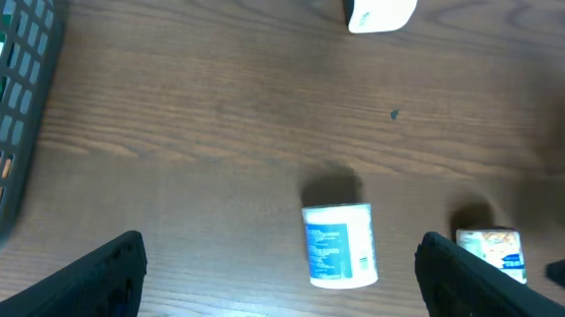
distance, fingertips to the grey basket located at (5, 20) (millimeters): 392
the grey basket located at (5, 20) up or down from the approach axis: up
